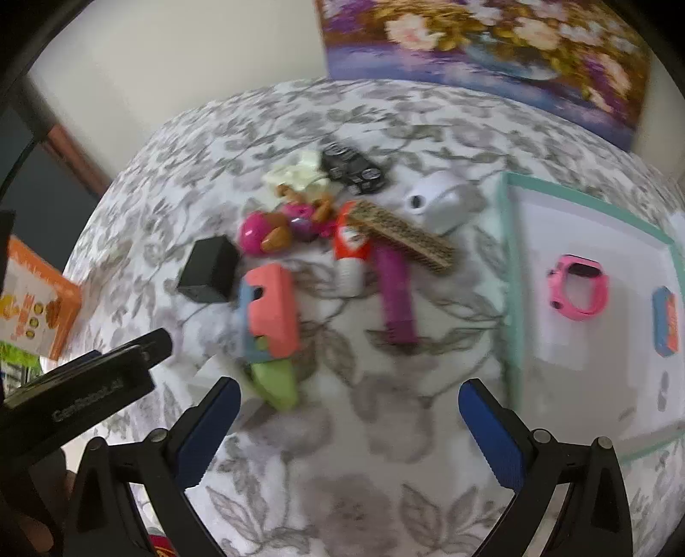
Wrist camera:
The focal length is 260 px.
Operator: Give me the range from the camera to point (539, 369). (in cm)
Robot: Around 14 cm.
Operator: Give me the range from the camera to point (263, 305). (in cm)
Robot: Around 18 cm.
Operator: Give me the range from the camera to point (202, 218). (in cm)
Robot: Around 25 cm.
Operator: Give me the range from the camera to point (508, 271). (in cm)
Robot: Around 16 cm.
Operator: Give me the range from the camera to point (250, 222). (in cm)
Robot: Around 18 cm.
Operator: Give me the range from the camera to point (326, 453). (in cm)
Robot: Around 15 cm.
